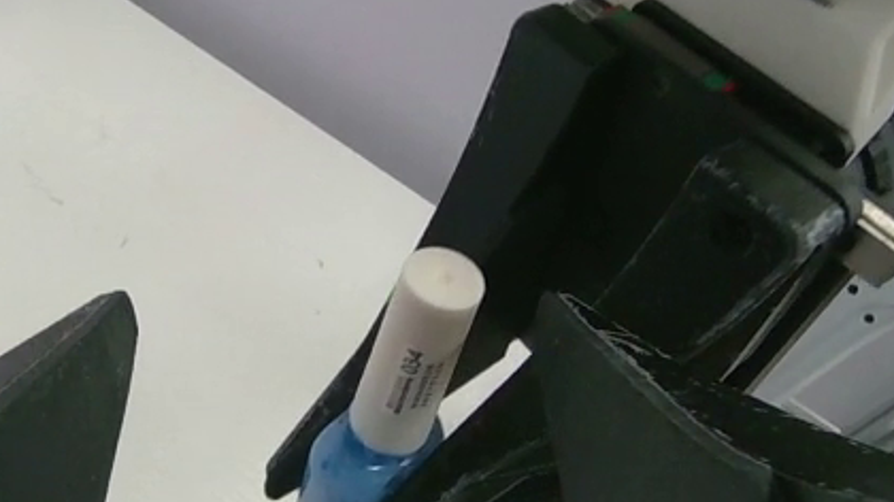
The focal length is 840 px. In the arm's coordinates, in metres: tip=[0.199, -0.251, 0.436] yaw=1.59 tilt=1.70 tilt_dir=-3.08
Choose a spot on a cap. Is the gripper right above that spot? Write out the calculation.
Cap: at (420, 341)
Spot straight below the gripper: below the image
Error right in the image: about 0.018 m
Error up in the image: about -0.001 m
Image right, in the arm's axes = (cos(yaw), sin(yaw)) = (cos(1.59), sin(1.59)) = (-0.019, 1.000)
Image up, in the arm's axes = (-sin(yaw), cos(yaw)) = (-1.000, -0.019)
Move = error right * image right + error up * image up = 0.018 * (-0.019, 1.000) + (-0.001) * (-1.000, -0.019) = (0.001, 0.018) m
Target = tip + move = (0.199, -0.251) + (0.001, 0.018) = (0.200, -0.233) m
Distance to move = sqrt(0.001^2 + 0.018^2) = 0.018 m
Lined up (within 0.02 m)? 0.018 < 0.02, so yes
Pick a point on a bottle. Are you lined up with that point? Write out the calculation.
Bottle: at (371, 462)
Spot straight below the gripper: below the image
Error right in the image: about 0.022 m
Error up in the image: about -0.006 m (measured parallel to the ground, though from here the point appears above the landing spot)
Image right, in the arm's axes = (cos(yaw), sin(yaw)) = (cos(1.59), sin(1.59)) = (-0.019, 1.000)
Image up, in the arm's axes = (-sin(yaw), cos(yaw)) = (-1.000, -0.019)
Move = error right * image right + error up * image up = 0.022 * (-0.019, 1.000) + (-0.006) * (-1.000, -0.019) = (0.006, 0.022) m
Target = tip + move = (0.199, -0.251) + (0.006, 0.022) = (0.205, -0.229) m
Distance to move = sqrt(0.006^2 + 0.022^2) = 0.023 m
Lined up (within 0.02 m)? 0.023 >= 0.02, so no
